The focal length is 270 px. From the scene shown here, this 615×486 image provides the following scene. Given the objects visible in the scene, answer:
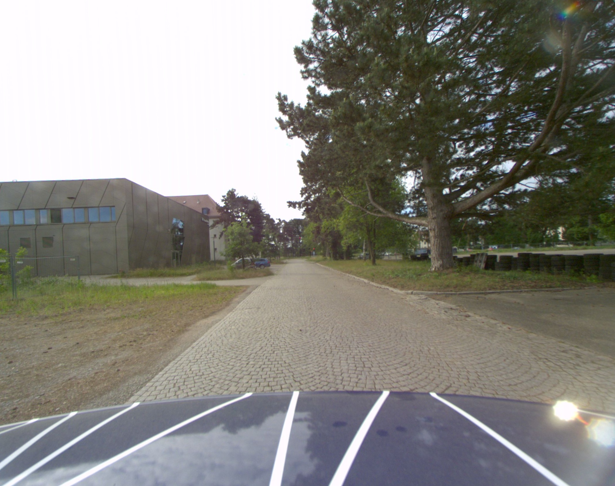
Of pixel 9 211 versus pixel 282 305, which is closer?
pixel 282 305

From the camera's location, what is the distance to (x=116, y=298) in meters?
11.0

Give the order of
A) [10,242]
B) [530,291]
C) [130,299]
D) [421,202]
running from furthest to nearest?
[10,242] → [421,202] → [130,299] → [530,291]

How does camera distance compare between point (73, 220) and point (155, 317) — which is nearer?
point (155, 317)

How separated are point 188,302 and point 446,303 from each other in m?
9.07

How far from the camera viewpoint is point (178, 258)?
3845 centimetres

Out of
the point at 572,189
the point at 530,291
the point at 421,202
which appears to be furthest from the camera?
the point at 421,202

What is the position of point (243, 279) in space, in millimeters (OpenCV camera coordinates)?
(-4830, 2738, 19528)

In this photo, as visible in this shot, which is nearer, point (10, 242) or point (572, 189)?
point (572, 189)

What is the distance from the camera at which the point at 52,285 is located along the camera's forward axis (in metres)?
13.9

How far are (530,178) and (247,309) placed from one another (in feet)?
36.9

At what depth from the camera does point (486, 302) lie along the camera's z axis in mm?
8284

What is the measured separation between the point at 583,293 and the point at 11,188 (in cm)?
4357

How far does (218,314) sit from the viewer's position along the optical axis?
784 cm

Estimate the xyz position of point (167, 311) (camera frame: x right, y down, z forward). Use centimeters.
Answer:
(-468, 229, 855)

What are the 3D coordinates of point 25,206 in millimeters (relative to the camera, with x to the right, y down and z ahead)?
(-28987, -3725, 26352)

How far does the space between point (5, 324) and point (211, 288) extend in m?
7.51

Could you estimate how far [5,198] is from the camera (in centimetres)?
2620

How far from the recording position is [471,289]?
967cm

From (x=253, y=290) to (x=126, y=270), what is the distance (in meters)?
17.0

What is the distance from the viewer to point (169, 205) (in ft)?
121

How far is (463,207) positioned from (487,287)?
4.15 m

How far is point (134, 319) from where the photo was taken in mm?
7435
